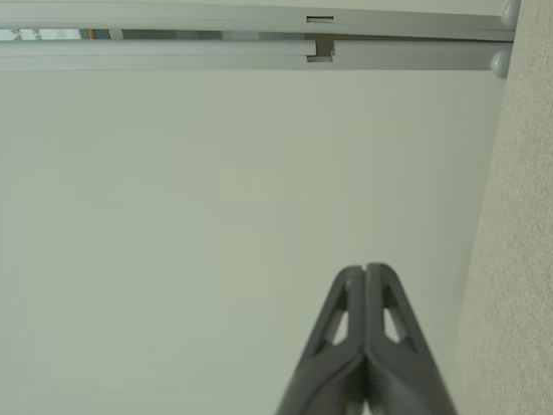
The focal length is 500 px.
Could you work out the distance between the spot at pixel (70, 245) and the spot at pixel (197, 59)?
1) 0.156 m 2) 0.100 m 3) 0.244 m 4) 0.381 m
4
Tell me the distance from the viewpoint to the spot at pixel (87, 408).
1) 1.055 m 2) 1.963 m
1
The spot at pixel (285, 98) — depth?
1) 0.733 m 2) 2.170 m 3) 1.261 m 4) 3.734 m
1
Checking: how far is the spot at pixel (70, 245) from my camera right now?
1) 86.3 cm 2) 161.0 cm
1
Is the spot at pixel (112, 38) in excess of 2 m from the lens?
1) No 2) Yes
1
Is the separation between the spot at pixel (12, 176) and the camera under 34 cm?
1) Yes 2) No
2
